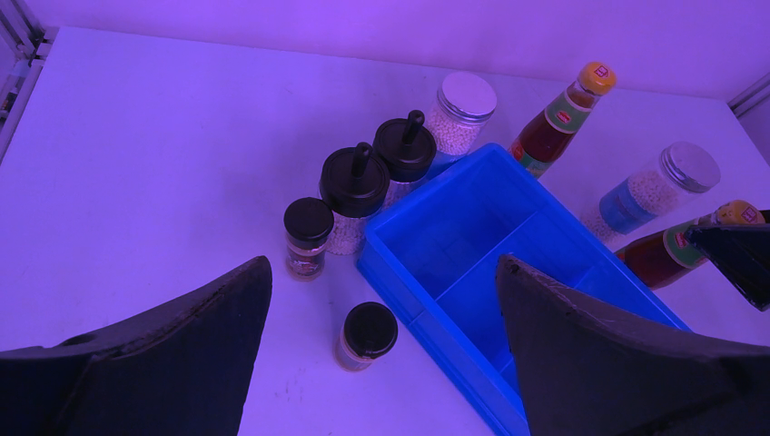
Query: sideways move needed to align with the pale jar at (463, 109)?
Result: 7 cm to the right
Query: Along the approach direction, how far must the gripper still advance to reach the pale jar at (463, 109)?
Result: about 23 cm
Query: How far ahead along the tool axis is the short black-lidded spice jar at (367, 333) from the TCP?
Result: about 4 cm
